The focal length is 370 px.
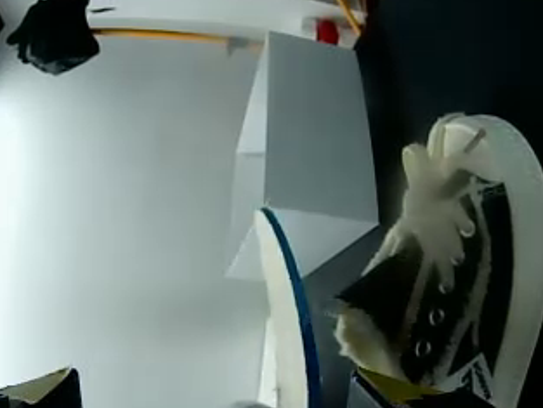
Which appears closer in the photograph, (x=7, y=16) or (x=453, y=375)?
(x=453, y=375)

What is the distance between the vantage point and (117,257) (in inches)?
60.89

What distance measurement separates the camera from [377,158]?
1.459ft

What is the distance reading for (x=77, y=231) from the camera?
5.065ft

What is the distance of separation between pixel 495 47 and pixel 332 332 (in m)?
0.42

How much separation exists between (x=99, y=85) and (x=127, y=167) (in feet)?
1.84

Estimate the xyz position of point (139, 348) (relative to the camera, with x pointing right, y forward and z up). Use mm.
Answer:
(-569, 1439, -627)

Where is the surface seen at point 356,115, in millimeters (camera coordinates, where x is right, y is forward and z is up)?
(116, 476, 120)

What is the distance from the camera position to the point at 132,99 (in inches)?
71.65

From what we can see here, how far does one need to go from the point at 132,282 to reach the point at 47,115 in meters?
1.06

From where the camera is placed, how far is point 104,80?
183.3cm

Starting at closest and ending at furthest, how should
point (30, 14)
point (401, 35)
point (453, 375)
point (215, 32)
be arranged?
1. point (453, 375)
2. point (401, 35)
3. point (30, 14)
4. point (215, 32)

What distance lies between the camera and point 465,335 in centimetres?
16.9

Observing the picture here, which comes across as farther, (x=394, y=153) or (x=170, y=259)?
(x=170, y=259)

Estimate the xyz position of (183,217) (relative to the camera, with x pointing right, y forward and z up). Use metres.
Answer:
(-0.410, 1.669, -0.062)

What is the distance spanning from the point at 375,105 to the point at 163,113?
1.56 metres

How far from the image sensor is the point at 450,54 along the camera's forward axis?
298 mm

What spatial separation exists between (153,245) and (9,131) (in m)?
1.10

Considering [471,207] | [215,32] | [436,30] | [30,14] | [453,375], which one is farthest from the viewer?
[215,32]

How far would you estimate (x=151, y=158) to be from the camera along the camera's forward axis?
173.1 centimetres

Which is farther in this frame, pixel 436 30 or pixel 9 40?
pixel 9 40

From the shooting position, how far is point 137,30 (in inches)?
51.94

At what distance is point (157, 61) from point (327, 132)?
179.6 cm
